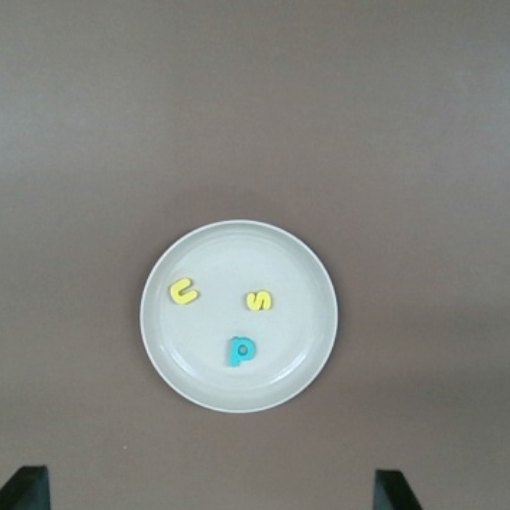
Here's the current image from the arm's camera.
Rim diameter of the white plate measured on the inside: 18.6 cm
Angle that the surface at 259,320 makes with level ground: 1°
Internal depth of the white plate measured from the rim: 1.4 cm
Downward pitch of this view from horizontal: 84°
